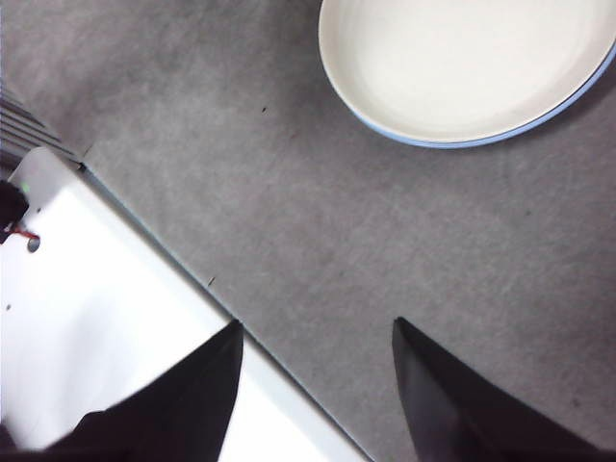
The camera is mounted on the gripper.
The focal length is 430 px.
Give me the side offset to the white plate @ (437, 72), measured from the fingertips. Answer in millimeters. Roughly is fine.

Right 90 millimetres.

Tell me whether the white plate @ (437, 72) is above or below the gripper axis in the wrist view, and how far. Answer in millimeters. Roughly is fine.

Up 64 millimetres.

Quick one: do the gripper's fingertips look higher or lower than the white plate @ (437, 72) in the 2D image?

Lower.

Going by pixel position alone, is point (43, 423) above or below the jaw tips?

Below.

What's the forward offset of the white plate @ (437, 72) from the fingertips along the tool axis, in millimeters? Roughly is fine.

Approx. 239 millimetres.

